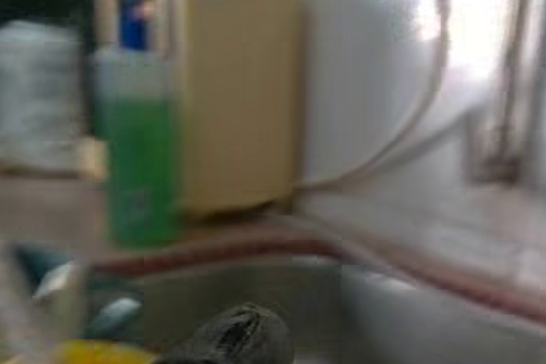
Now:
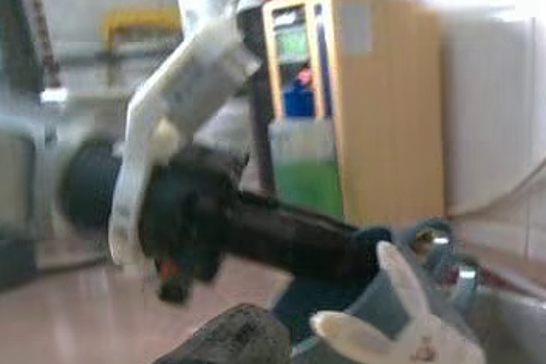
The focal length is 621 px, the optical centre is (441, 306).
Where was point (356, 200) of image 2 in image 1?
[196, 153]
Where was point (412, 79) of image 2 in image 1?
[267, 36]
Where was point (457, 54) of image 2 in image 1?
[317, 20]
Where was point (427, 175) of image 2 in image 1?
[276, 140]
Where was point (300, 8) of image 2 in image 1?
out of view
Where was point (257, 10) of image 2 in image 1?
out of view
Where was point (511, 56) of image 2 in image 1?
[372, 29]
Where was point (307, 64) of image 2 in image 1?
out of view
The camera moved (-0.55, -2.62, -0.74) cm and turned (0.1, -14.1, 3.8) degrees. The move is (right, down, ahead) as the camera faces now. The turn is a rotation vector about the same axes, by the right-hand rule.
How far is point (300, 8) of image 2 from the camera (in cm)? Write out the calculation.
Same point in image 1: out of view, so can't triangulate
Depth ≈ 66.3 cm
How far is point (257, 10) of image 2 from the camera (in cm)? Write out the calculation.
Same point in image 1: out of view, so can't triangulate
Depth ≈ 74.2 cm
